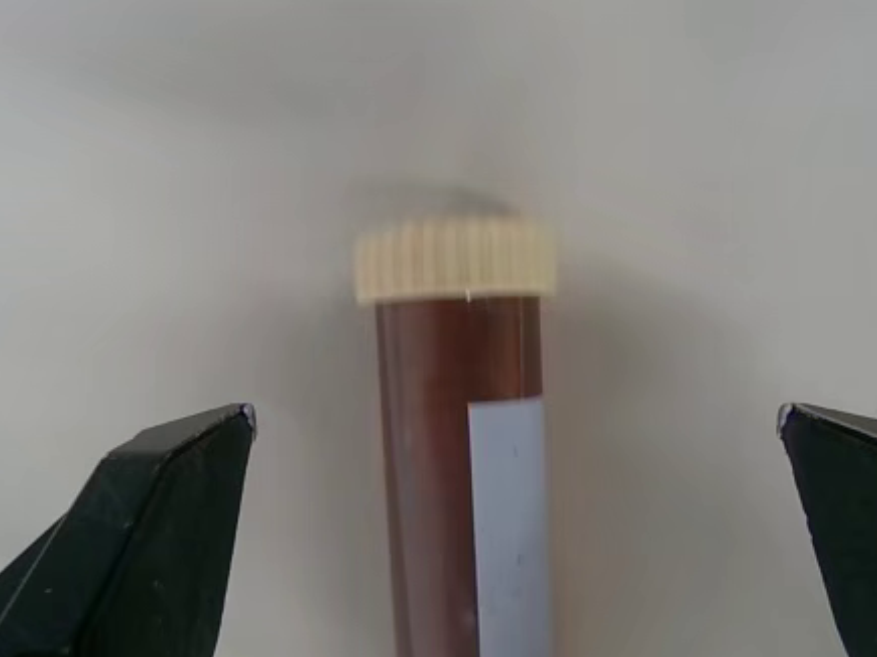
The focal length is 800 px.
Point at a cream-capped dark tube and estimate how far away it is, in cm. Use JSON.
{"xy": [458, 287], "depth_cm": 11.9}
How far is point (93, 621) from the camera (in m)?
0.06
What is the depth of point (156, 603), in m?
0.07
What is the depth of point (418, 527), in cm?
12.8
